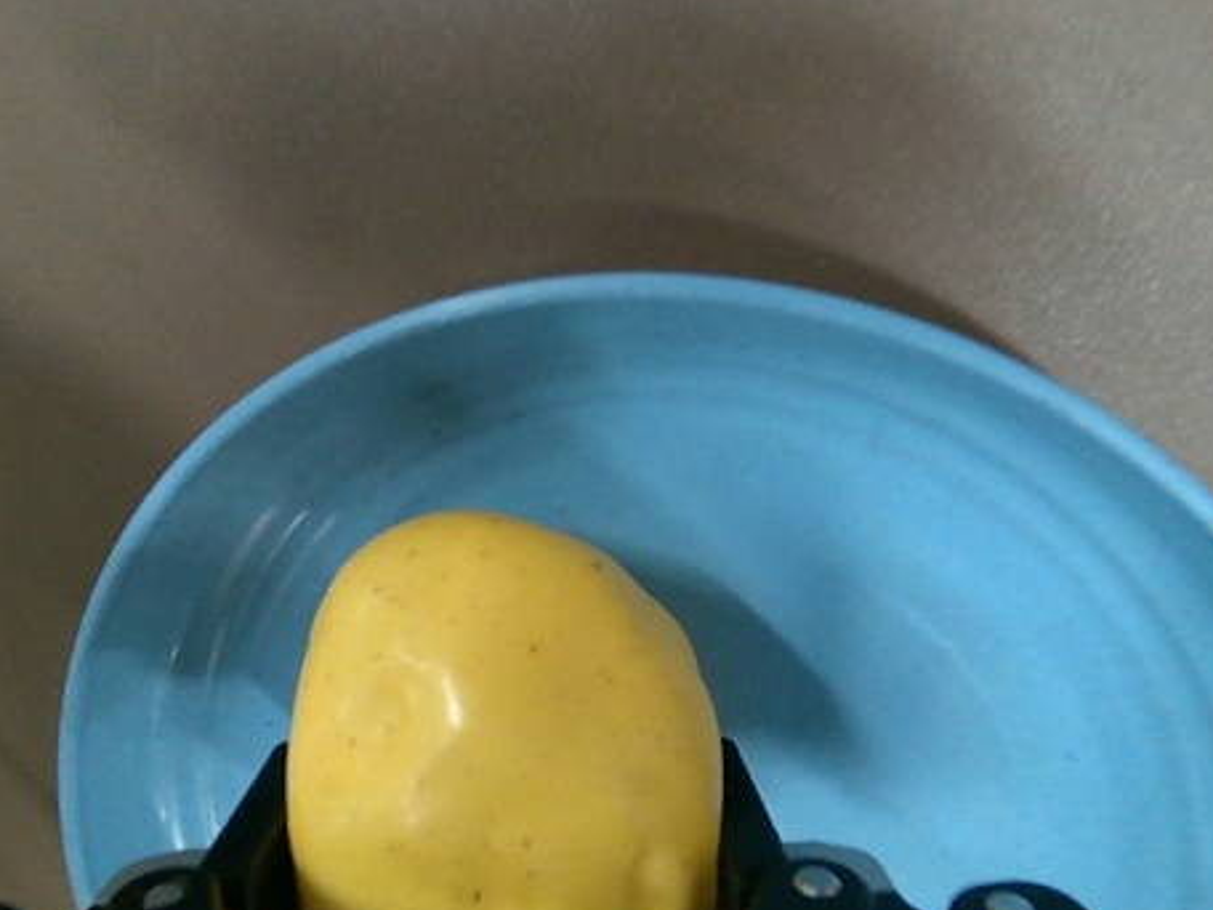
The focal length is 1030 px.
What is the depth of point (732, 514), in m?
0.15
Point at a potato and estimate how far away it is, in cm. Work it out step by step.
Position in the image: (504, 778)
Edge pixels: (288, 783), (722, 783)
Apparent size = 722 - 288 = 434 px
True size ≈ 5.2 cm
Distance = focal length × true size / apparent size = 1030 × 5.2 / 434 = 12.3 cm
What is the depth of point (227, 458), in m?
0.15
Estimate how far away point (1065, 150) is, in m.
0.13
